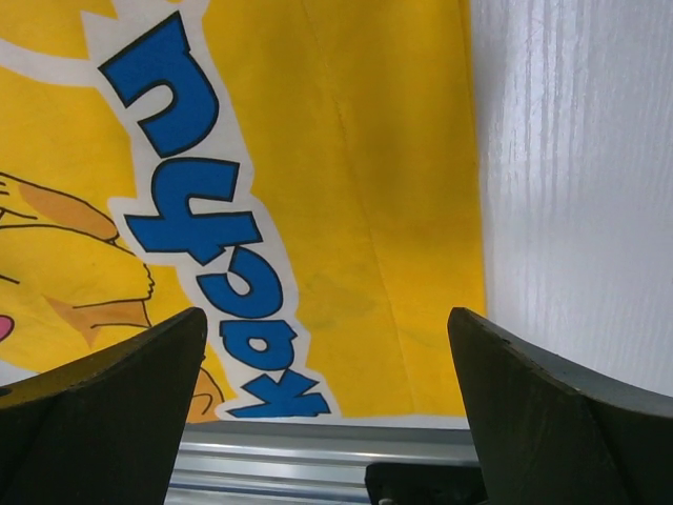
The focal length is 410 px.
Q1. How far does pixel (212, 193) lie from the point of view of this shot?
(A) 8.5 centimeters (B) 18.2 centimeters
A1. (B) 18.2 centimeters

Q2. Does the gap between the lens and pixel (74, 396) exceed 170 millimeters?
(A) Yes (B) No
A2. (B) No

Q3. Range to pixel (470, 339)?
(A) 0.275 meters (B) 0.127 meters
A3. (B) 0.127 meters

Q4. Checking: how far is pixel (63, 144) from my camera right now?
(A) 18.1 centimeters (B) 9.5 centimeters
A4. (A) 18.1 centimeters

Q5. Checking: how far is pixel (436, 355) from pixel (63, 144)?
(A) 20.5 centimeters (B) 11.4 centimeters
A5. (A) 20.5 centimeters

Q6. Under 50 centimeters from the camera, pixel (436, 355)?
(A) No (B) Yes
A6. (B) Yes

